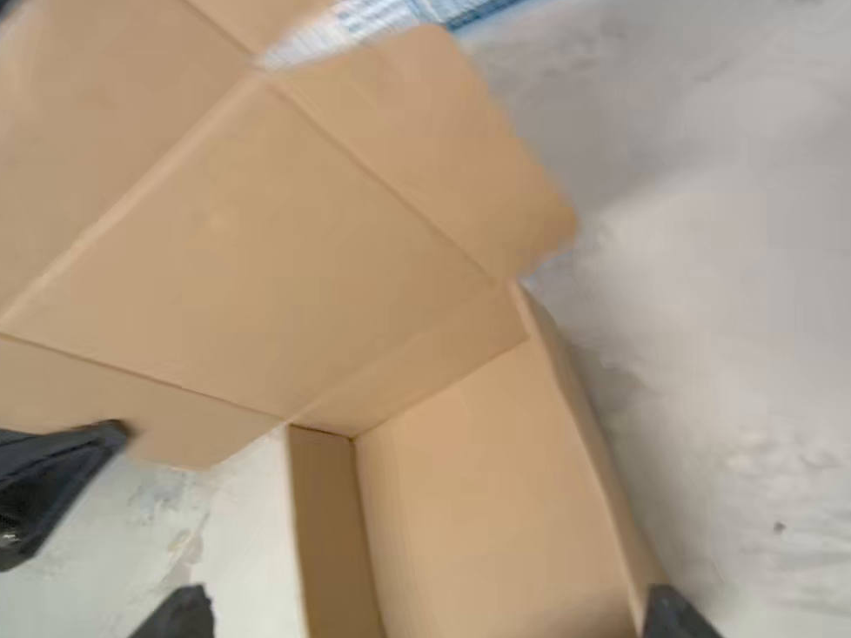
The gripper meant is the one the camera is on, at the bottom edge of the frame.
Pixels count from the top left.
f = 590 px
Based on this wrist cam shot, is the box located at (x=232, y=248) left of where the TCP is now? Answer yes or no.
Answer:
Yes.
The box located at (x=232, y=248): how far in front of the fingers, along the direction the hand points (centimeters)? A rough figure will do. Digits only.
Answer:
13
